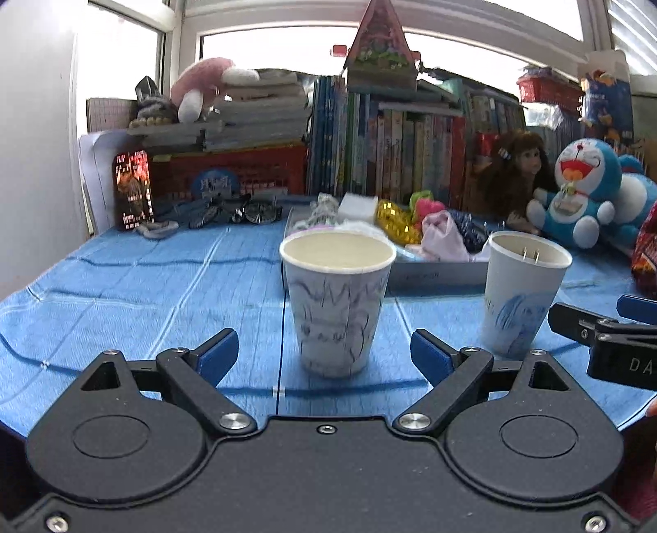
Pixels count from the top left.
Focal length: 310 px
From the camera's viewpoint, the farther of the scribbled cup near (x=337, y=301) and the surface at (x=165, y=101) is the surface at (x=165, y=101).
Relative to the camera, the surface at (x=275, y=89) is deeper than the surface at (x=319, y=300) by 37.2 centimetres.
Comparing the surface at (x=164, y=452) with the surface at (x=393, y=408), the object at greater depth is the surface at (x=393, y=408).
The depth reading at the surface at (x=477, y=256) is 41.6 centimetres.
